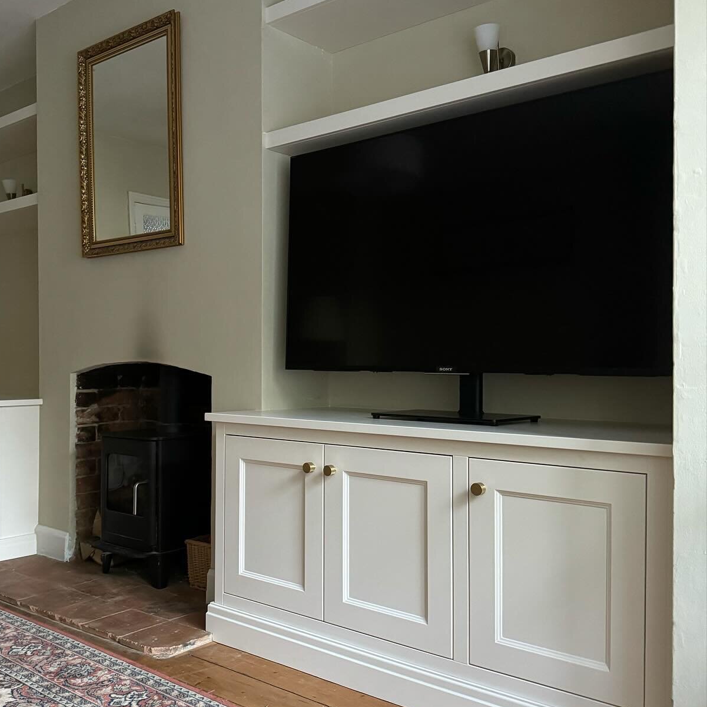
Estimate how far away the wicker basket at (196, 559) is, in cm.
346.1
